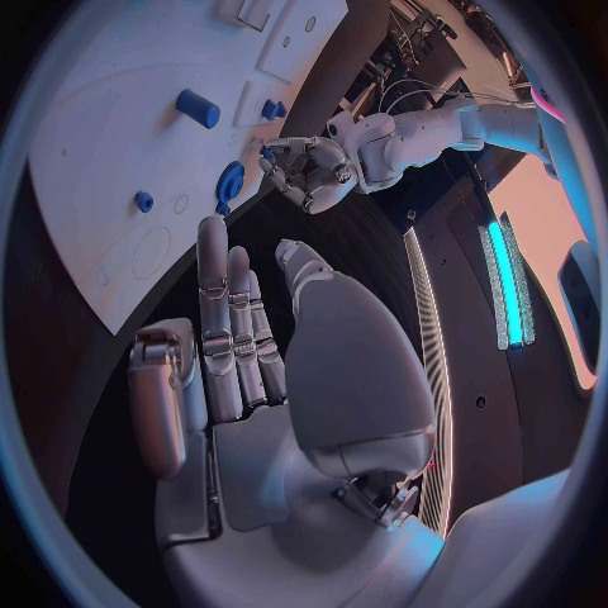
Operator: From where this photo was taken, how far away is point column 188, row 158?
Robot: ~14.0 cm
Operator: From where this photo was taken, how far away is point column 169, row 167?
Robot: ~12.3 cm
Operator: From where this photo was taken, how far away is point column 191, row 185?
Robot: ~17.3 cm
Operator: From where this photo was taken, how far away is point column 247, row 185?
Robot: ~33.9 cm
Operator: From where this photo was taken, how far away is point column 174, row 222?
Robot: ~18.0 cm
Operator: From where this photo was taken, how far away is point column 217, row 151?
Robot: ~17.7 cm
